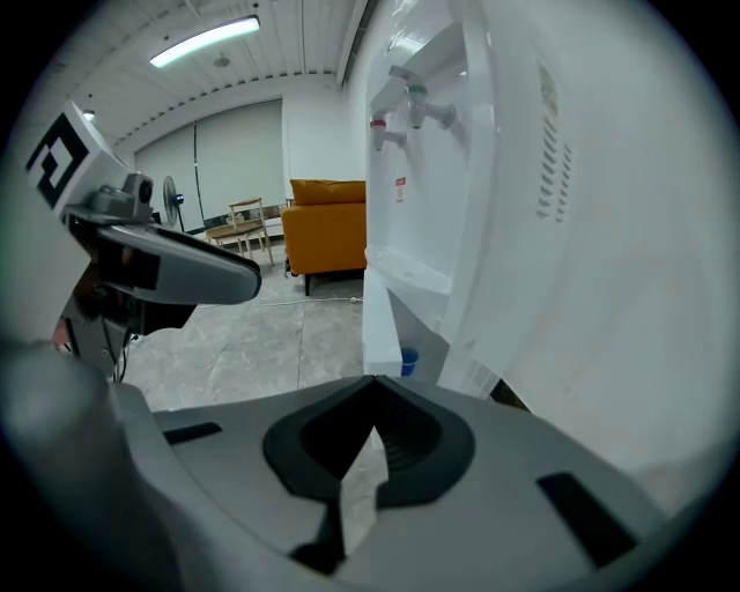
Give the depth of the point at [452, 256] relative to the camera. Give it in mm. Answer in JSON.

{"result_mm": 197}

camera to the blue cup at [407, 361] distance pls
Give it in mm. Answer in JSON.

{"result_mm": 482}

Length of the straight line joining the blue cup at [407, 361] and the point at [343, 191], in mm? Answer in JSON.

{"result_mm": 902}

